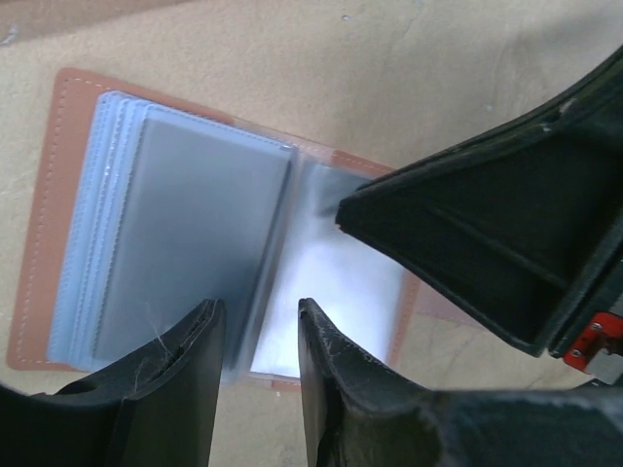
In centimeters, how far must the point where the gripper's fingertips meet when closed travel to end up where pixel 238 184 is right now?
4.6

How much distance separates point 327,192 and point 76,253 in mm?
98

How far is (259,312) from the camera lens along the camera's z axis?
0.570ft

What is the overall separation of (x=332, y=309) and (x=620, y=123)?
123mm

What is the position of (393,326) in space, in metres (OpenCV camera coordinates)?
(0.039, 0.044, 0.203)

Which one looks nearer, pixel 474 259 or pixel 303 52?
pixel 474 259

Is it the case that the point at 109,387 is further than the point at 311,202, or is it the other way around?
the point at 311,202

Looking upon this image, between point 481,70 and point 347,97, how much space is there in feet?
0.220

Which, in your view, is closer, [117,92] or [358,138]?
[117,92]

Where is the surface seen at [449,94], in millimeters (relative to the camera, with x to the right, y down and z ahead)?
(60, -61, 188)

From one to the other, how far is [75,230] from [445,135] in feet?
0.515

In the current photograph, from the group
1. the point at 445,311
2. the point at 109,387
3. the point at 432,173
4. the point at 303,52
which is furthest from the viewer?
the point at 445,311

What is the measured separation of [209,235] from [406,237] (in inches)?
2.80

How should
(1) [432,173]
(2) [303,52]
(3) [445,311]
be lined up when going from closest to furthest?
1. (1) [432,173]
2. (2) [303,52]
3. (3) [445,311]

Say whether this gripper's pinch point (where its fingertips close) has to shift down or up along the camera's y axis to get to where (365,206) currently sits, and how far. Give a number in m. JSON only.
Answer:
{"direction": "up", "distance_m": 0.036}

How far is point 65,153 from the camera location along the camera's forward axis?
13.7 centimetres

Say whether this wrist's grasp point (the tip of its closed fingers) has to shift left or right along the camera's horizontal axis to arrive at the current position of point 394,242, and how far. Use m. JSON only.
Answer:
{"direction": "right", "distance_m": 0.047}

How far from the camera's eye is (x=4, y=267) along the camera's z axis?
13.7 centimetres

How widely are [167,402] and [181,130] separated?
3.98 inches

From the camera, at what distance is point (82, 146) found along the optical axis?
13.8cm

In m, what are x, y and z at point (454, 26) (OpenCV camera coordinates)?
(0.060, -0.088, 0.182)

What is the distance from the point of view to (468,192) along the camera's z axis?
12.5cm

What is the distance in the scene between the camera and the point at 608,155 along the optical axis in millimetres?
101

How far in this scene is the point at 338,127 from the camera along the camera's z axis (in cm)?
17.2

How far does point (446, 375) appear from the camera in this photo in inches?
8.72

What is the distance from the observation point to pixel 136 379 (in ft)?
0.241

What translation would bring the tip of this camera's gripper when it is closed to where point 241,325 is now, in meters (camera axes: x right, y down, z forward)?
(-0.011, 0.012, 0.024)
